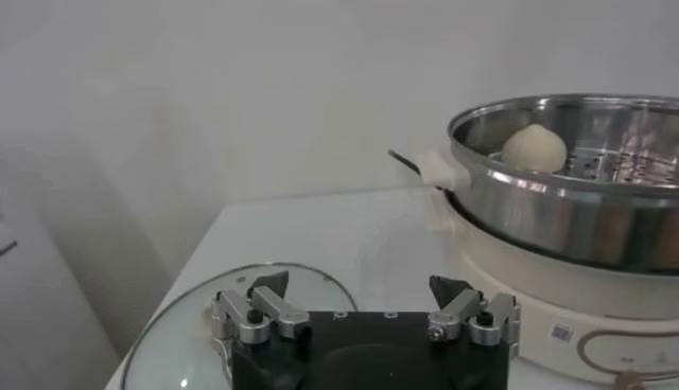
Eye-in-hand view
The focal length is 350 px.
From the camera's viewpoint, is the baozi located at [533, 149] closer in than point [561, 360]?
No.
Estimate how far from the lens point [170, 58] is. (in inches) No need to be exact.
Around 25 inches.
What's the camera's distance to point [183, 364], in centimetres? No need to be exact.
Maybe 40 centimetres.
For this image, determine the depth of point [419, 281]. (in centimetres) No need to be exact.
About 50 centimetres from the camera.
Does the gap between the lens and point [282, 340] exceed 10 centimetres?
Yes.
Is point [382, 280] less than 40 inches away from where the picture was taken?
Yes.
